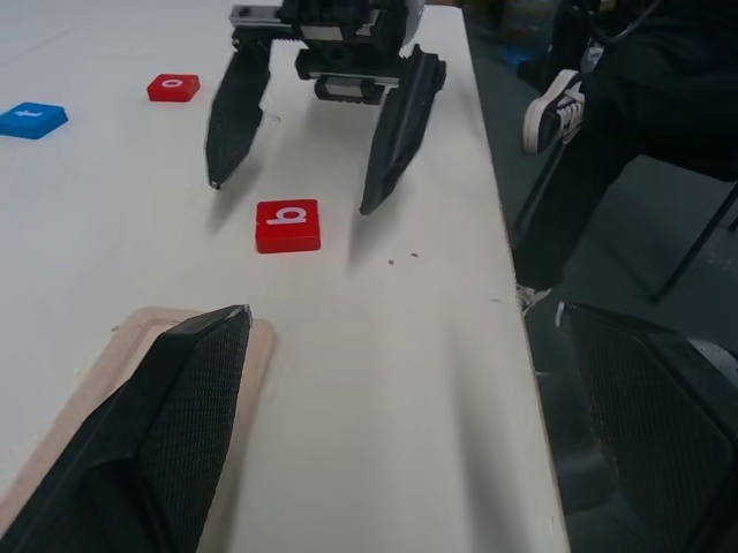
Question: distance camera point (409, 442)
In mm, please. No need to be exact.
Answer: 162 millimeters

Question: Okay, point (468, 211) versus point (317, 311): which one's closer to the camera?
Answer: point (317, 311)

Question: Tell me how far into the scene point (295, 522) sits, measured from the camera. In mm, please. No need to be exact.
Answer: 140 millimeters

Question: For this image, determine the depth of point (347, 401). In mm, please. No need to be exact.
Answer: 171 millimeters

